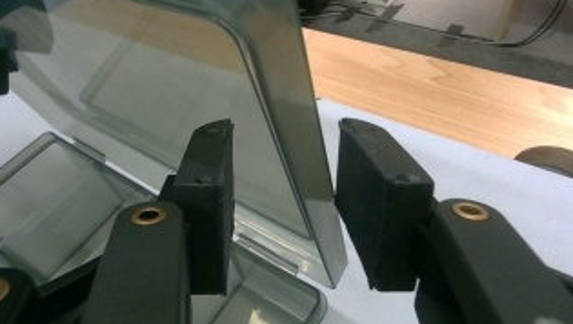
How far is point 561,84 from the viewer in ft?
4.04

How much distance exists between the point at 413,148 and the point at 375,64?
0.12 metres

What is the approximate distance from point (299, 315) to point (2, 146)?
0.26m

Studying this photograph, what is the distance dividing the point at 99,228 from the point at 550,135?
11.62 inches

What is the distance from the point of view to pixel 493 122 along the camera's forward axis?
28.4 cm

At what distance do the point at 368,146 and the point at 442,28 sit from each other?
1.59 metres

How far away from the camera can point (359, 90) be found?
31.9cm

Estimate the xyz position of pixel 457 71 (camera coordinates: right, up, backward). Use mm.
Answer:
(134, 71, -321)

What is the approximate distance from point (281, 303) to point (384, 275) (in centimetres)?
11.8

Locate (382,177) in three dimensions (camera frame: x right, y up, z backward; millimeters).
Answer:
(19, -3, -81)

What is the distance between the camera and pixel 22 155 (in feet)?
0.74

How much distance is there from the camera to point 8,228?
22.1 centimetres

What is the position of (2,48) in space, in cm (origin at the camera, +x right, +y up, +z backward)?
(-13.3, 5.4, -17.5)

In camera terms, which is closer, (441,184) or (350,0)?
(441,184)

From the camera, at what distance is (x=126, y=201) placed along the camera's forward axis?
239 millimetres

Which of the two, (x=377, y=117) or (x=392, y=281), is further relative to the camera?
(x=377, y=117)

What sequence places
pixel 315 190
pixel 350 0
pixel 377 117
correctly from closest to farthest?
1. pixel 315 190
2. pixel 377 117
3. pixel 350 0

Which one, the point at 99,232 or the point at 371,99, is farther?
the point at 371,99

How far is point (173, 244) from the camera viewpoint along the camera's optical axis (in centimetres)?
6.4

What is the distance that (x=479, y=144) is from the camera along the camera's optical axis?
0.896 ft

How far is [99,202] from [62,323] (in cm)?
18.3

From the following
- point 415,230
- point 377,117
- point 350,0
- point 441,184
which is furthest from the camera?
point 350,0

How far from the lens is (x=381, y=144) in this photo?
95mm
